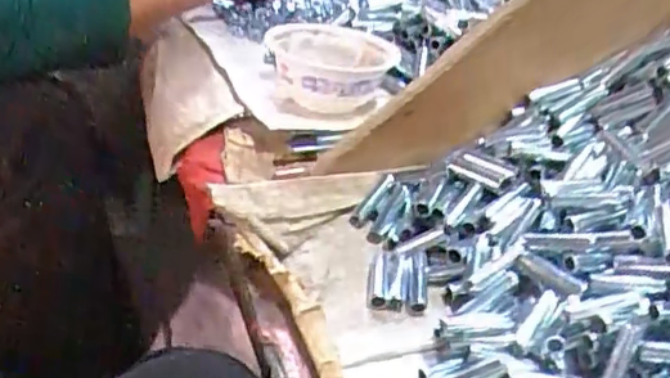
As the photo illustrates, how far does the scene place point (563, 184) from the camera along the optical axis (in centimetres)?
48.4

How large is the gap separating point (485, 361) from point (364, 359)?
2.81 inches

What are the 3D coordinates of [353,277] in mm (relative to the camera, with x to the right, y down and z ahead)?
(12, 60, 491)

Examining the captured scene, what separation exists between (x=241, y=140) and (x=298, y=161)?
5.2 cm

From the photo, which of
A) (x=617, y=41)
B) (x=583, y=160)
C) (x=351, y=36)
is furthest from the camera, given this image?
(x=351, y=36)

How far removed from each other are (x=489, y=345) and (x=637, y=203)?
13.9cm

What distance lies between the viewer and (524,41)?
514mm

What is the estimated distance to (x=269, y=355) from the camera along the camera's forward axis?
17.22 inches

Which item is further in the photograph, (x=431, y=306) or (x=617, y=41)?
(x=617, y=41)

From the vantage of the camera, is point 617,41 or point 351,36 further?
point 351,36

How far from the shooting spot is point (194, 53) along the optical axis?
0.635 m

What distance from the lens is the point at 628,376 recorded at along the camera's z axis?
401mm

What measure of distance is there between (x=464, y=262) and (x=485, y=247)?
1.7 cm

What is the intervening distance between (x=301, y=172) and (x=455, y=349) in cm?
17.9

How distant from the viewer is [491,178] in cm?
50.6

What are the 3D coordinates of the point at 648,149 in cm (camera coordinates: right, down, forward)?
(21.5, -2.7, 49.6)

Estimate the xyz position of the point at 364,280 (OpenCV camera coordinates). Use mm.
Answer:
(20, 62, 489)

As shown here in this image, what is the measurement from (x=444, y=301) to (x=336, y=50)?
0.872 feet

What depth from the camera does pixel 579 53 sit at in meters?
0.556

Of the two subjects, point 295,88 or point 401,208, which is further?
point 295,88

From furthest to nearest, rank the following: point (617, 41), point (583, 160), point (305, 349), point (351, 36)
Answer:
point (351, 36), point (617, 41), point (583, 160), point (305, 349)

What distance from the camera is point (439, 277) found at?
49.1 centimetres

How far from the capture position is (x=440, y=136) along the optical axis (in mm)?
561
